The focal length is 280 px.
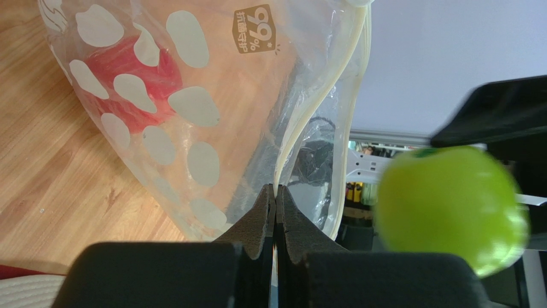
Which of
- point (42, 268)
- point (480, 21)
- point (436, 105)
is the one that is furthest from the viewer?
point (436, 105)

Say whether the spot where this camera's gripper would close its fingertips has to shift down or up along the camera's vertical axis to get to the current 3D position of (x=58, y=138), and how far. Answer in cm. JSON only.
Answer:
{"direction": "up", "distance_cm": 3.4}

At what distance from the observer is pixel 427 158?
0.150 m

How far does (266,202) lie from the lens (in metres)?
0.116

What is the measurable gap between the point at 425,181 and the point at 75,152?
27.3 centimetres

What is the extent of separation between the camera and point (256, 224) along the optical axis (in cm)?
9.1

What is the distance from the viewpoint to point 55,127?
225mm

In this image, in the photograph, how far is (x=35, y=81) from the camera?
209 millimetres

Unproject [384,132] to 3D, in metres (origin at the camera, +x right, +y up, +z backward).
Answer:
(0.355, 0.081, -0.919)

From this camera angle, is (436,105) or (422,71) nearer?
(422,71)

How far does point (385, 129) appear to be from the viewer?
35.67 inches

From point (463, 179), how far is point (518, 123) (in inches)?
2.21

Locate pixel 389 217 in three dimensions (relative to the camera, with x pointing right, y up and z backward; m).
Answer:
(0.060, -0.033, -0.148)

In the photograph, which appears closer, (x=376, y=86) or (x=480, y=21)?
(x=480, y=21)

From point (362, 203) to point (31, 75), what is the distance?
440.8 centimetres

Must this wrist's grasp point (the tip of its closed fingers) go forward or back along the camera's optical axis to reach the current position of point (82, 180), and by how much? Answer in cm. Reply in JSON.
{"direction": "forward", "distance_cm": 10.0}

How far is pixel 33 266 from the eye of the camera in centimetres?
22.1

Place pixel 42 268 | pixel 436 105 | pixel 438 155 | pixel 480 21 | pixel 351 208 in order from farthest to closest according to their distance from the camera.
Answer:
pixel 351 208
pixel 436 105
pixel 480 21
pixel 42 268
pixel 438 155

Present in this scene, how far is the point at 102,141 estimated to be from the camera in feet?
0.861

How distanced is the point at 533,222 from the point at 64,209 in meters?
0.361

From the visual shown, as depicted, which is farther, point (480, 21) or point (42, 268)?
point (480, 21)

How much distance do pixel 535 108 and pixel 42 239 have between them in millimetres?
361

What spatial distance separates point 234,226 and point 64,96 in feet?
0.743

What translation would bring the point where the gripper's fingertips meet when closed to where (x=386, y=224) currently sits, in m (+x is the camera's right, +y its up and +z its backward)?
(0.059, -0.018, 0.000)

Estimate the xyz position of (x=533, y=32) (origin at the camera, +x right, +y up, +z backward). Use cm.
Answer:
(52.8, 25.6, -56.7)

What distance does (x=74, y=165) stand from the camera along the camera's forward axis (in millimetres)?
241

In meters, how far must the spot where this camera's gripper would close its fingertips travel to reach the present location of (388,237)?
0.065
